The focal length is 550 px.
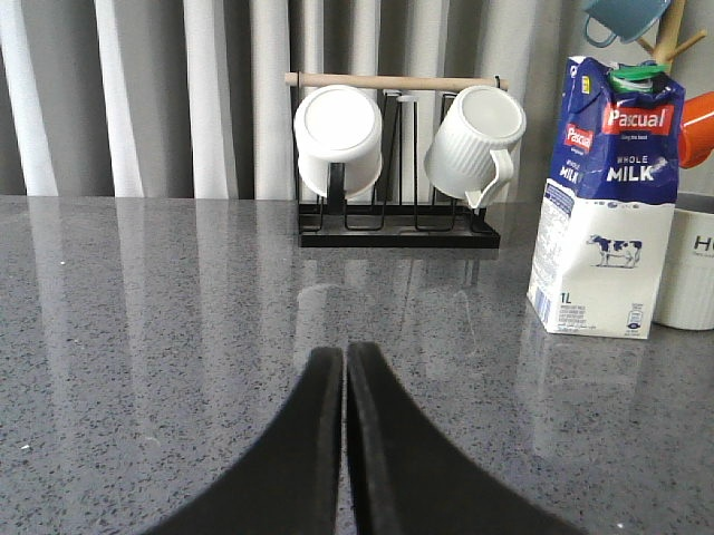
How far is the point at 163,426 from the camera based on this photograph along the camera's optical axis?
30.7 centimetres

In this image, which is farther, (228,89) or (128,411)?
(228,89)

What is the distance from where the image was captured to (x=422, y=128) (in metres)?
0.746

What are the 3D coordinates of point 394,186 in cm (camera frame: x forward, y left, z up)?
(77.5, -5.2, 8.0)

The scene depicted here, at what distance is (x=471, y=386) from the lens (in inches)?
13.89

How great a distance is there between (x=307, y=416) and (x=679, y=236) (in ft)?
1.361

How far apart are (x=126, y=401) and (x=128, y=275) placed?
7.84 inches

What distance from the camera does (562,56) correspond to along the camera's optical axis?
79.1 centimetres

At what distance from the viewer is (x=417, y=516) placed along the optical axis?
6.1cm

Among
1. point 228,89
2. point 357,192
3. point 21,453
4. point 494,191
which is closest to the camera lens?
point 21,453

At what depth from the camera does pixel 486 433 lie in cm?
31.0

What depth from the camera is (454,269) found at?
0.542m

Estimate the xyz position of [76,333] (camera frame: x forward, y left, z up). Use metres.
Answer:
(0.398, 0.203, -0.066)

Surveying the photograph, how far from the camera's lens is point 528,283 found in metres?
0.515

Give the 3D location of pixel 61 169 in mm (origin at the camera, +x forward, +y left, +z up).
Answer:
(736, 395, 98)

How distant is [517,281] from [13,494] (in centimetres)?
41.3

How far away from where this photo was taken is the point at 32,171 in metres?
0.732

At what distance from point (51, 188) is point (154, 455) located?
1.886 ft

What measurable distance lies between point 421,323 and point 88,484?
25.0 centimetres

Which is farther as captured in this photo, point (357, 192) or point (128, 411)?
point (357, 192)

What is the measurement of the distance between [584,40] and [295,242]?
50.2 centimetres

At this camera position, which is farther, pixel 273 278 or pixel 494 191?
pixel 494 191

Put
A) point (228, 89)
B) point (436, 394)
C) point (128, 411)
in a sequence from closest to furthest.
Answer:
point (128, 411), point (436, 394), point (228, 89)
